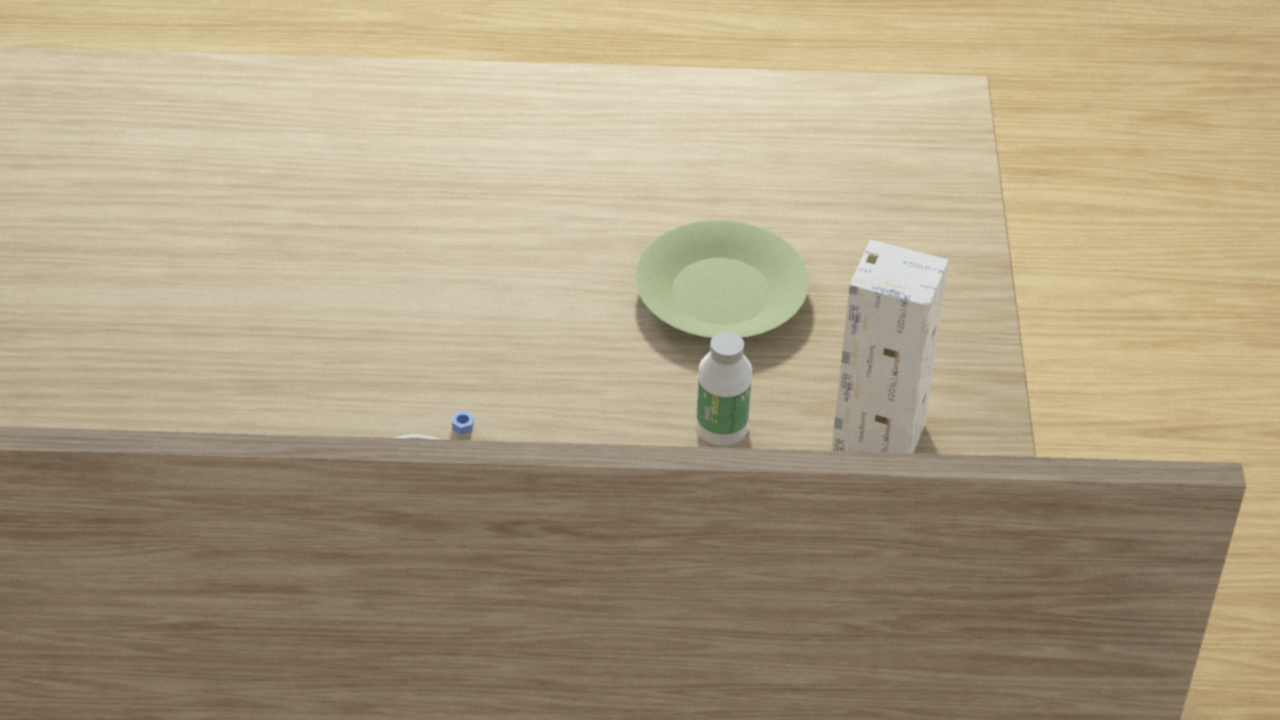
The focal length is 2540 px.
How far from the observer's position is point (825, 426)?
2380mm

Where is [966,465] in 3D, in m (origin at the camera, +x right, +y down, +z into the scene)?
(0.206, 0.067, 1.602)

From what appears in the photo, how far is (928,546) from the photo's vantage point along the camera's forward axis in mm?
1641

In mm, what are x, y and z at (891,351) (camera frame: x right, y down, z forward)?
(223, -8, 2246)

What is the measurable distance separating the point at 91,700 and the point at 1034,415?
5.741 ft

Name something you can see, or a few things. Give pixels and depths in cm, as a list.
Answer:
- box (888, 350): 224.7 cm
- nut (462, 418): 237.1 cm

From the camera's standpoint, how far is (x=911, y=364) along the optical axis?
224.8 cm

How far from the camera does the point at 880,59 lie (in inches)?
149.15

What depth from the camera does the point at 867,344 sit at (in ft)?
7.384

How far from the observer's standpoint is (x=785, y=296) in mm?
2488

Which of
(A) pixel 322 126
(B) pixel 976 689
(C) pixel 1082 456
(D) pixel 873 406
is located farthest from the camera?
(C) pixel 1082 456

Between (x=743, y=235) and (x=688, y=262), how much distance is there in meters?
0.063

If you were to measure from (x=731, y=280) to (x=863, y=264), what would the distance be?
30.4cm

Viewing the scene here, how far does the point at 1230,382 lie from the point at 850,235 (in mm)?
946

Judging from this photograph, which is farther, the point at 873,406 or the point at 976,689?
the point at 873,406

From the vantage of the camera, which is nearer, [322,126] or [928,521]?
[928,521]

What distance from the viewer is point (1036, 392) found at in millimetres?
3298

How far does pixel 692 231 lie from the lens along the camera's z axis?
2.543 metres
